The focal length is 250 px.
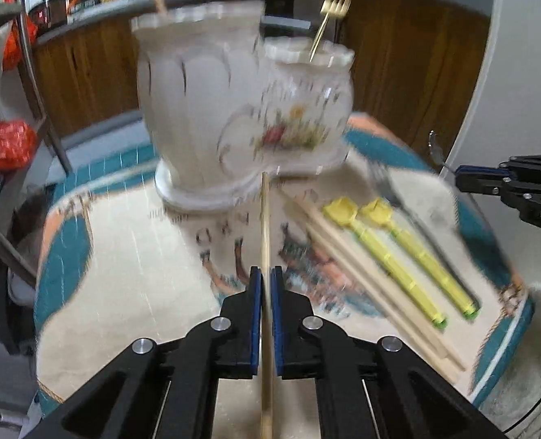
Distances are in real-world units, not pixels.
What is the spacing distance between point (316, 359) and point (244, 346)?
23 mm

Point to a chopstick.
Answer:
[265, 232]

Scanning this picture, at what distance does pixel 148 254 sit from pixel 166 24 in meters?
0.16

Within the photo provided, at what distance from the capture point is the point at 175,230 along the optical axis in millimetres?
190

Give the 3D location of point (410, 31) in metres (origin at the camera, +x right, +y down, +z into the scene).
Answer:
(0.295, -0.388, 0.351)

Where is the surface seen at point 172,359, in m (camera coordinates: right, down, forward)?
(-0.031, 0.045, 0.066)

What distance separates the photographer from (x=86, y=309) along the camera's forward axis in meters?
0.14

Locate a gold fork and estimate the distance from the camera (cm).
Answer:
(331,5), 18.1 cm

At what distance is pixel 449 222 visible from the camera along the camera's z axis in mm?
205

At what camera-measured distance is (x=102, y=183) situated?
0.687 ft

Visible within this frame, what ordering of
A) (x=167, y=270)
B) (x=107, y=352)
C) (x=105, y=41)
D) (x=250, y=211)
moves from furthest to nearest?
(x=105, y=41), (x=250, y=211), (x=167, y=270), (x=107, y=352)

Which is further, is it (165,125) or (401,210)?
(401,210)

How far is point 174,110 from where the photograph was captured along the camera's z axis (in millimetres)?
124

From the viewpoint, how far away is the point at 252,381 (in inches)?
4.71

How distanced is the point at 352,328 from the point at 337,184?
14.0 cm

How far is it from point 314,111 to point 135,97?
152.8 cm

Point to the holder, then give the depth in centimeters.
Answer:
[242,110], 13.7 centimeters

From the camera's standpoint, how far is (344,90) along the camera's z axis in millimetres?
169

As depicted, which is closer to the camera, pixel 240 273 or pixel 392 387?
pixel 392 387

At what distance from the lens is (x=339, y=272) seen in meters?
0.17
